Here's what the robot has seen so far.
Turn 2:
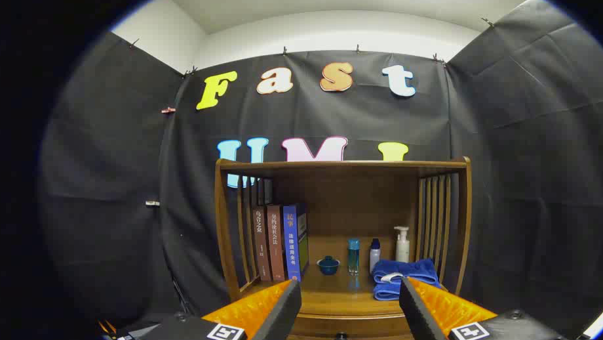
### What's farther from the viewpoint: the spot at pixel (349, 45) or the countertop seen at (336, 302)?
the spot at pixel (349, 45)

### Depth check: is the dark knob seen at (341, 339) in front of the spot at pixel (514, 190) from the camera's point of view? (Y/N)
Y

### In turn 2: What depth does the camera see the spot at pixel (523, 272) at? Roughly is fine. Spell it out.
forty centimetres

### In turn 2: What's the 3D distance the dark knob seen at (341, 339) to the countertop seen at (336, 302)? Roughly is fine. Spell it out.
twelve centimetres

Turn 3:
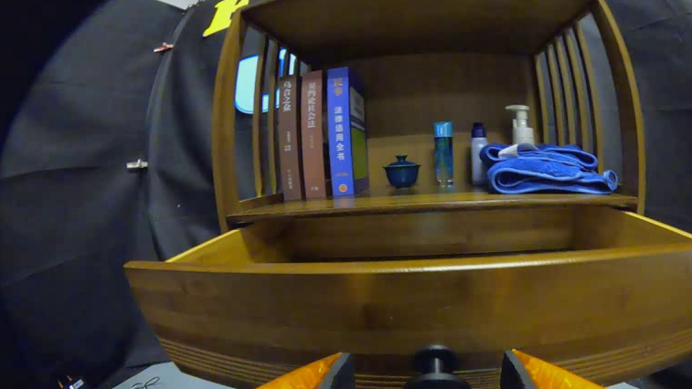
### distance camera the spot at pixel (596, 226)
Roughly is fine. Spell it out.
twenty-eight centimetres

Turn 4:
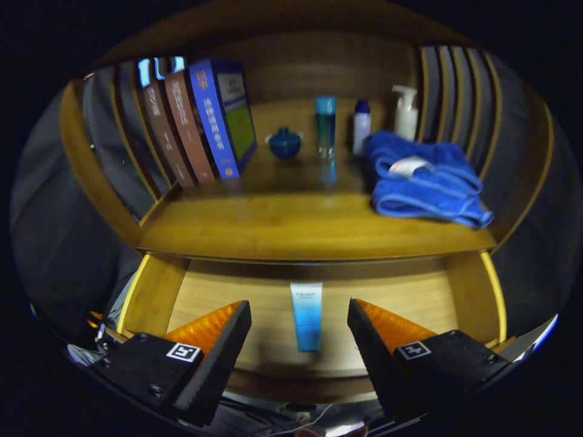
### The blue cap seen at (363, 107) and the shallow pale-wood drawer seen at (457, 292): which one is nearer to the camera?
the shallow pale-wood drawer

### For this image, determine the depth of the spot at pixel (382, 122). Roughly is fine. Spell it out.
thirty-eight centimetres

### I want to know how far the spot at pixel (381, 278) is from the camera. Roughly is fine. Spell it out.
twenty-nine centimetres

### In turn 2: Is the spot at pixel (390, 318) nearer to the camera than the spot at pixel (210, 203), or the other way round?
the spot at pixel (390, 318)

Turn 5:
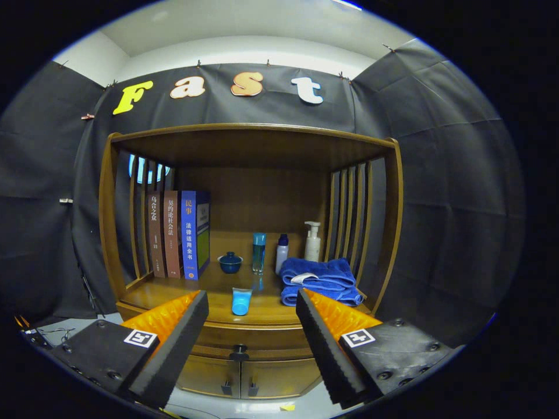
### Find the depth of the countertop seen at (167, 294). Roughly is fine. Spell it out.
thirty-four centimetres

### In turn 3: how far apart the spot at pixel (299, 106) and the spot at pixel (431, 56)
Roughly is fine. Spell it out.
thirty-five centimetres

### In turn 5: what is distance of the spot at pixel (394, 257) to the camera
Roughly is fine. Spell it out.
thirty centimetres

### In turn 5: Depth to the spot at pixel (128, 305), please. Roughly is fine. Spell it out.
twenty-five centimetres

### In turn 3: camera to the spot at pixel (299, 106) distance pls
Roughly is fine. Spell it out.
fifty-three centimetres

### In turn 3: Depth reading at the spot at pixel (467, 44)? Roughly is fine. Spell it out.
fifty-six centimetres

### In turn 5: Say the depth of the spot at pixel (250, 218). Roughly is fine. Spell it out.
sixty-two centimetres

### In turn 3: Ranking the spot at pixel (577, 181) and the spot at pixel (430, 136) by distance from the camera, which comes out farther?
the spot at pixel (430, 136)

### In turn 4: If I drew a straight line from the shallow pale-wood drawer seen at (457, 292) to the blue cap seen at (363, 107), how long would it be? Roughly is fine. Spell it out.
forty-one centimetres

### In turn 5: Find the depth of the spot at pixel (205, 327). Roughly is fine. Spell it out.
twenty-six centimetres

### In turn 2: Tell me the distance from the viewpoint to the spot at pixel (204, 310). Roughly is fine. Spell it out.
one hundred twelve centimetres

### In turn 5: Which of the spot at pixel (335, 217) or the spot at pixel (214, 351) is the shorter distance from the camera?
the spot at pixel (214, 351)

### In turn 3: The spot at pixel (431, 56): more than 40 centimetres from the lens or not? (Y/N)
Y

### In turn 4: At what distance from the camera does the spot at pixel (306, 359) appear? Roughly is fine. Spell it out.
twenty-one centimetres

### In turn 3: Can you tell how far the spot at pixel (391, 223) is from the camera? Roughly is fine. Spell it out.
forty-one centimetres

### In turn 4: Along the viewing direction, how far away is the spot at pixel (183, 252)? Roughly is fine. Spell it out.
twenty-three centimetres

